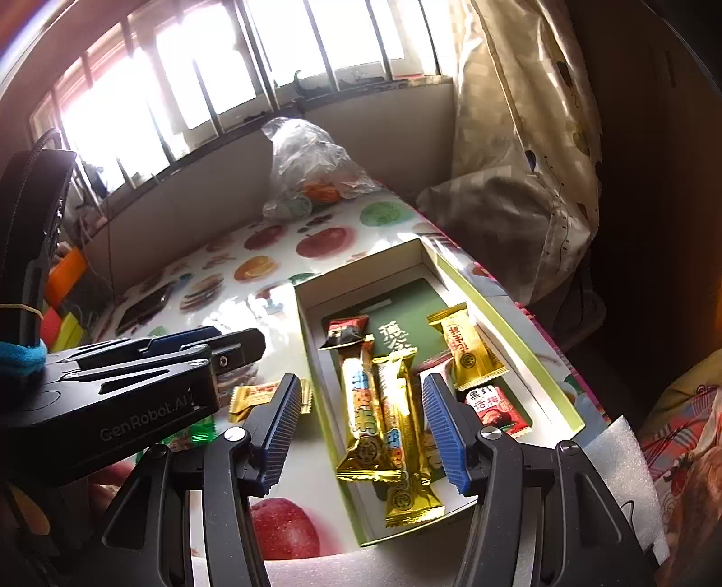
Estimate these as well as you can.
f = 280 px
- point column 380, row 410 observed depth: 17.8 cm.
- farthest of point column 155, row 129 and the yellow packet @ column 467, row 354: Point column 155, row 129.
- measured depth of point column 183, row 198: 53.2 cm.
